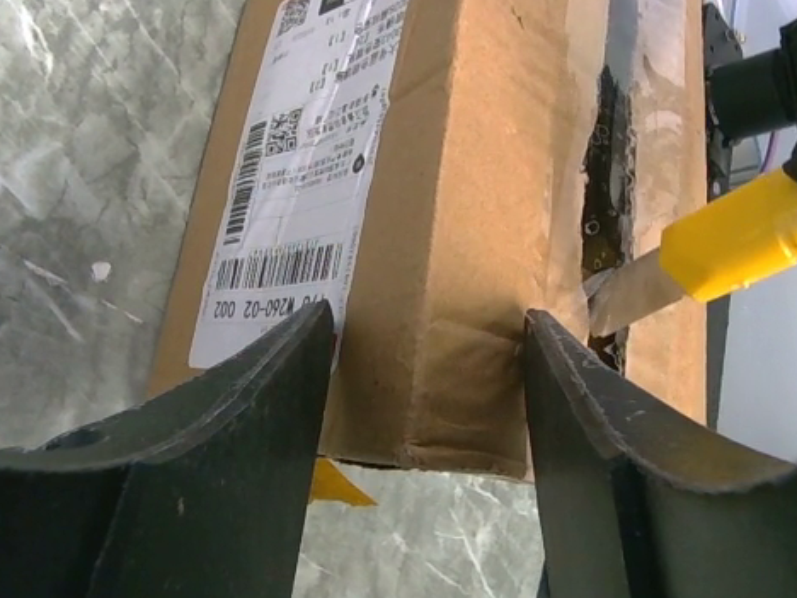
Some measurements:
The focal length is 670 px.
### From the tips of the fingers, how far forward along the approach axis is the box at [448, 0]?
60 millimeters

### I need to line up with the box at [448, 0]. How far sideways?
4 millimeters to the right

